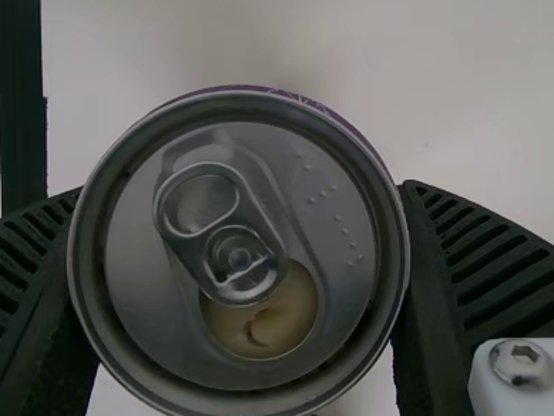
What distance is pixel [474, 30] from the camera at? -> ~0.238 meters
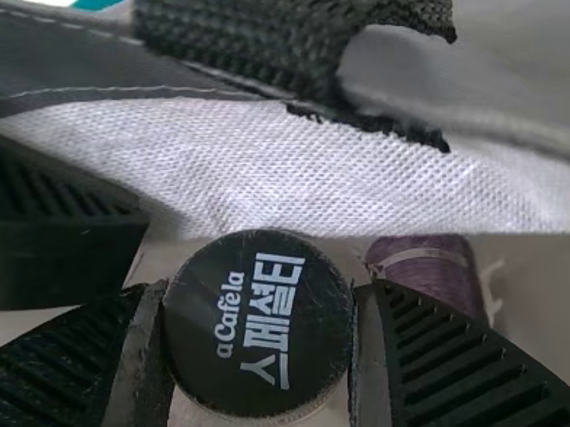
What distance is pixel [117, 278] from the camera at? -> ~0.119 meters
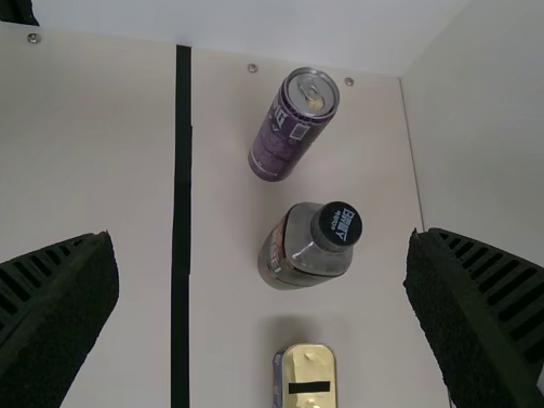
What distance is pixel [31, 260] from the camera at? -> ~0.090 meters
